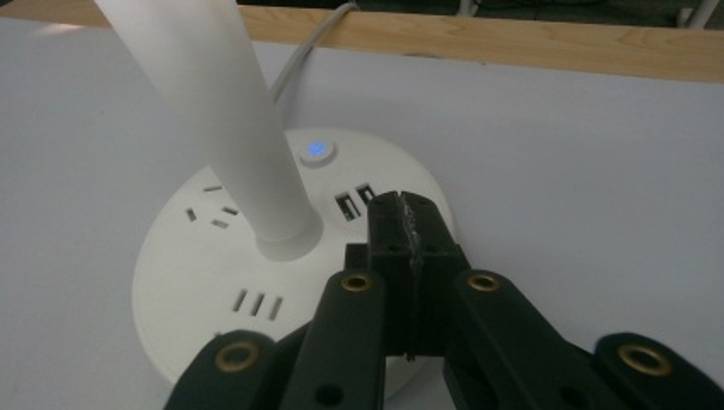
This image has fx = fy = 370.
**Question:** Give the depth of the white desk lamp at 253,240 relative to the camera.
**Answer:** 13.2 cm

